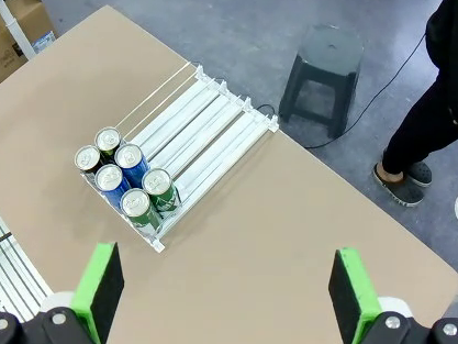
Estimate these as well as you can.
Quick check: width of the green can at (158, 185)? (in centimetres) Round it. 5 centimetres
Distance of the rack at (207, 129) relative to the green can at (158, 185)? (in centimetres) Round it. Best guess: 24 centimetres.
At what distance from the camera does the green can at (158, 185) appear? (in centimetres) Round it. It's roughly 68 centimetres from the lens.
How far is the rack at (207, 129) from me, looking through this camera? (in centimetres) Round it. The depth is 88 centimetres.
